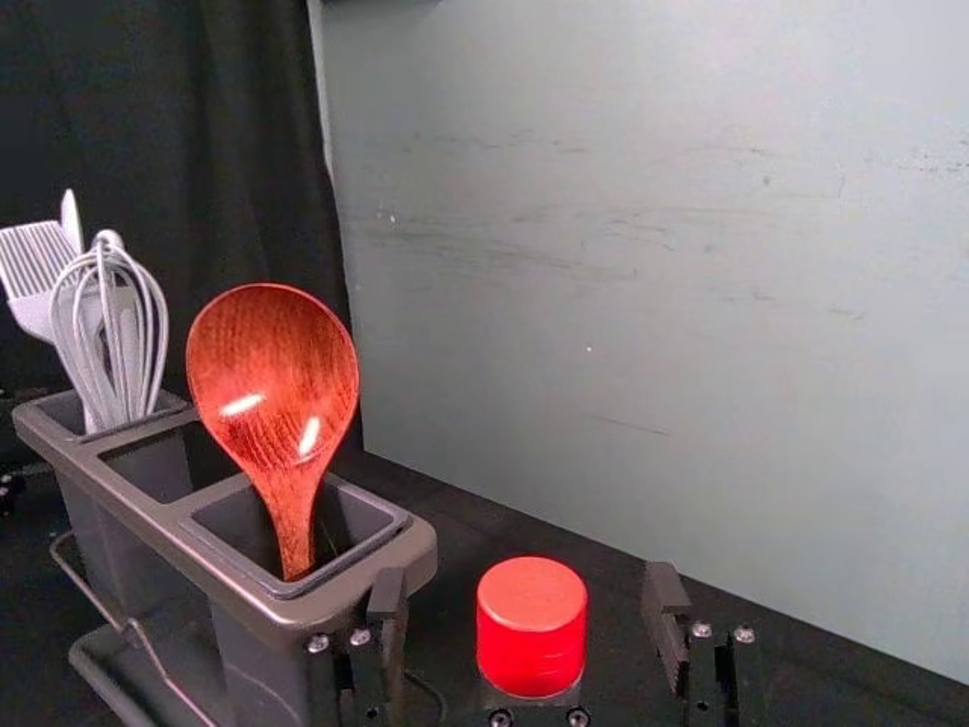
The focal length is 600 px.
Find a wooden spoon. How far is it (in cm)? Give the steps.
Position in the image: (276, 377)
Opposite edges: (227, 453), (359, 383)
Span in pixels = √((359 − 227)² + (453 − 383)²) = 149 px
True span ≈ 5.4 cm
Depth = focal length × true span ÷ span in pixels = 600 × 5.4 ÷ 149 = 21.7 cm
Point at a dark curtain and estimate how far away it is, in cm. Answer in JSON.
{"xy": [167, 121], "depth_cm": 77.2}
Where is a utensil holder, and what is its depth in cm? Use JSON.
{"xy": [146, 505], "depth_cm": 20.9}
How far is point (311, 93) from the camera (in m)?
0.847
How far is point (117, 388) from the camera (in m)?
0.281
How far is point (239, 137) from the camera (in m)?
0.826
